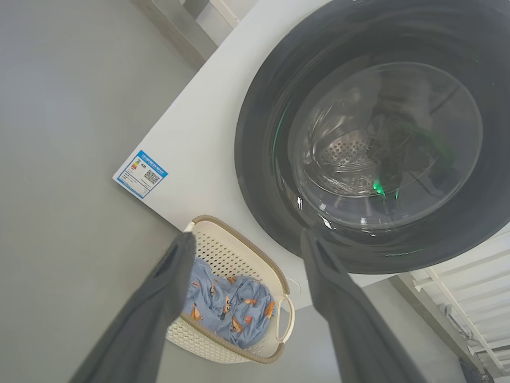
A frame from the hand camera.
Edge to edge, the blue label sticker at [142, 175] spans 0.067 meters.
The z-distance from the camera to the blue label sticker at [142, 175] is 0.544 meters.
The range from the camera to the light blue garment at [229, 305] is 0.555 meters.
